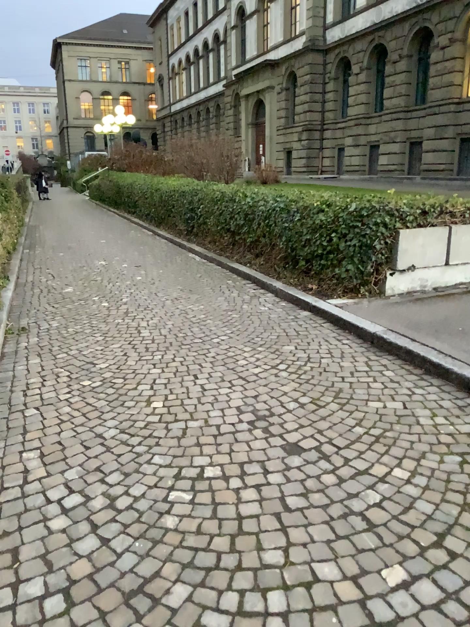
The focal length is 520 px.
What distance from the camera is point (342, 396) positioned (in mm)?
3414

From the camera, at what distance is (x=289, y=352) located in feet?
13.9

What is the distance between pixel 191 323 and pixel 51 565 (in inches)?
123

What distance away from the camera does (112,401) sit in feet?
11.1

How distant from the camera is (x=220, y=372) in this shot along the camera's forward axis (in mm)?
3846

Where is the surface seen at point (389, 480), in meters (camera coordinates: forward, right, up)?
(2.48, 0.75, -0.83)

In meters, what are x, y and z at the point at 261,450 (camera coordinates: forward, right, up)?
(2.78, 0.15, -0.77)

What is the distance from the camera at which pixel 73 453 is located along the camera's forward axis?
2789 mm

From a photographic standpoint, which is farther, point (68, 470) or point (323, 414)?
point (323, 414)

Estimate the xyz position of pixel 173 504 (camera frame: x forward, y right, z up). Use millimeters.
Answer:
(2340, -272, -895)

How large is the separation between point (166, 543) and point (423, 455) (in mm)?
1395

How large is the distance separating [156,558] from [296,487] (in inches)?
29.3

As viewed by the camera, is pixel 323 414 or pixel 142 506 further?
pixel 323 414

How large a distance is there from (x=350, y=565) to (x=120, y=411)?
176cm

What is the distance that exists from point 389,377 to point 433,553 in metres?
1.78

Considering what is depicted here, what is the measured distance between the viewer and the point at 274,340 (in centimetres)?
453

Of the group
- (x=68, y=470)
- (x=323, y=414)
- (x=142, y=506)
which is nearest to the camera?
(x=142, y=506)

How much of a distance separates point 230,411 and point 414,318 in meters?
2.21

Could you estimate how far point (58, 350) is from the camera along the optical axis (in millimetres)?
4391

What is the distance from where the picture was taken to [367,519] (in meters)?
2.21

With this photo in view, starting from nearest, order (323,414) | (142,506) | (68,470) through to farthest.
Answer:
1. (142,506)
2. (68,470)
3. (323,414)

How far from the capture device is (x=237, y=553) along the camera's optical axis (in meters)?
2.03
